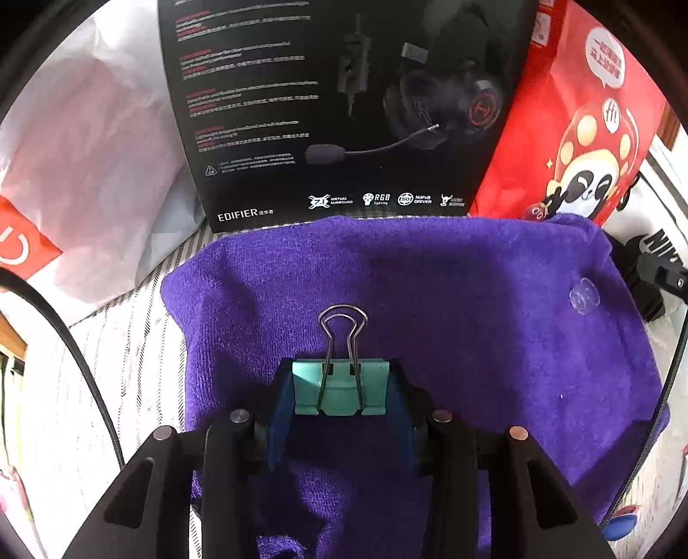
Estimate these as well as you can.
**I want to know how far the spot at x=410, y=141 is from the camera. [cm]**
13.9

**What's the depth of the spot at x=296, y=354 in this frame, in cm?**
12.9

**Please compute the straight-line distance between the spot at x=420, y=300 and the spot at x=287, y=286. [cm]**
7.6

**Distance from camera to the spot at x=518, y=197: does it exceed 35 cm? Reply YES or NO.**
NO

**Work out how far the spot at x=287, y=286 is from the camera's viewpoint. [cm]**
13.5

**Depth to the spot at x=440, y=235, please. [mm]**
144

